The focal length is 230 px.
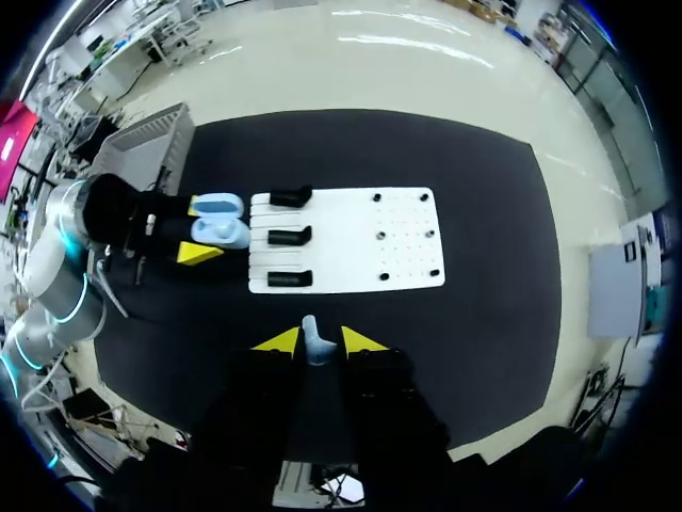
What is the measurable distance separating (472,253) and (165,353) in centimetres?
56.6

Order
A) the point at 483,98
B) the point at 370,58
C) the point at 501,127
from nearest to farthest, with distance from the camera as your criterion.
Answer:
the point at 370,58 < the point at 483,98 < the point at 501,127

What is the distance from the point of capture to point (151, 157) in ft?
1.269

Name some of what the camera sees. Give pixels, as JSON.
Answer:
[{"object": "earbud", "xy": [312, 329]}]

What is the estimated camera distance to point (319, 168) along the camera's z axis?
14.01 inches

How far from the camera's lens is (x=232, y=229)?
0.170 m

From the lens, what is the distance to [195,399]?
0.925 feet

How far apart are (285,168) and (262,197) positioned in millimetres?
65

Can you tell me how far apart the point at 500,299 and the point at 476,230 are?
0.425 ft

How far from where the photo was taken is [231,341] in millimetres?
304

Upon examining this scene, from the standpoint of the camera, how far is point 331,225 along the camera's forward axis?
33.2 centimetres

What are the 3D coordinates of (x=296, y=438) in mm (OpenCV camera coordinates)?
(-51, 311, 269)

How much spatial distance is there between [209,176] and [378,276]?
344 mm

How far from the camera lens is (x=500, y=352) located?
0.929 ft

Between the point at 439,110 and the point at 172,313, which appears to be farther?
the point at 439,110

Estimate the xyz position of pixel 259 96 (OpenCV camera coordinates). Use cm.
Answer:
(-13.5, -30.1, 35.6)

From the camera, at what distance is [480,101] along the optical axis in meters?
0.309

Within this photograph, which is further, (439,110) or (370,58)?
(439,110)
